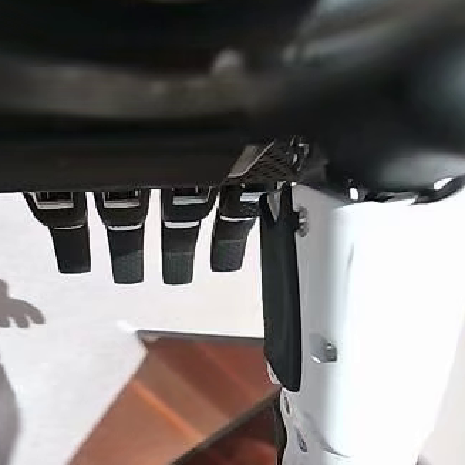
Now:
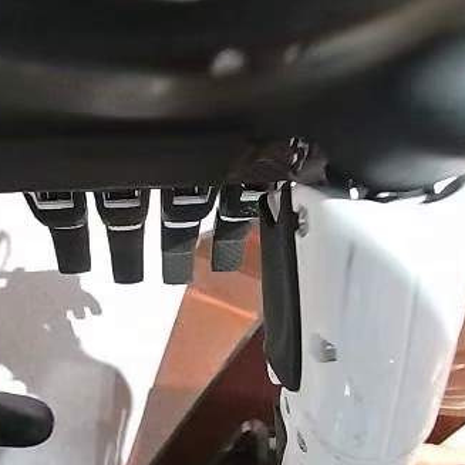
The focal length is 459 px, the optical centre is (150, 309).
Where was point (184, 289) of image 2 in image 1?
[130, 376]
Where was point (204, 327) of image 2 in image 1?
[136, 421]
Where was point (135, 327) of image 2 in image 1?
[70, 399]
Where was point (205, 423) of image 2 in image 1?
out of view
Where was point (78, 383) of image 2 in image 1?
out of view
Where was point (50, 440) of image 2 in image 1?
out of view
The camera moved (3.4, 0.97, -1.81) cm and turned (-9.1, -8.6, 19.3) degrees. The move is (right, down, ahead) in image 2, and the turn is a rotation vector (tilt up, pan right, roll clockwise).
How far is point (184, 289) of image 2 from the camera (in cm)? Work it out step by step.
Match in image 1: (130, 376)
Lens distortion: small
Without the rotation = (130, 376) rotated by (9.1, 8.6, -19.3) degrees = (209, 295)
Disparity in x = 209 − 184 = 25 px
Pixels from centre = 209 − 150 = 59 px
Depth = (focal length × move right − pixels from centre × move ahead) ÷ disparity = (459 × 3.4 − 59 × (-1.81)) ÷ 25 = (1560.6 − (-106.79)) ÷ 25 = 1667.39 ÷ 25 = 66.7 cm
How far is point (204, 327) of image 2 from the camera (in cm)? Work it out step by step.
Match in image 1: (136, 421)
Lens distortion: small
Without the rotation = (136, 421) rotated by (9.1, 8.6, -19.3) degrees = (229, 335)
Disparity in x = 229 − 204 = 25 px
Pixels from centre = 229 − 150 = 79 px
Depth = (focal length × move right − pixels from centre × move ahead) ÷ disparity = (459 × 3.4 − 79 × (-1.81)) ÷ 25 = (1560.6 − (-142.99)) ÷ 25 = 1703.59 ÷ 25 = 68.1 cm
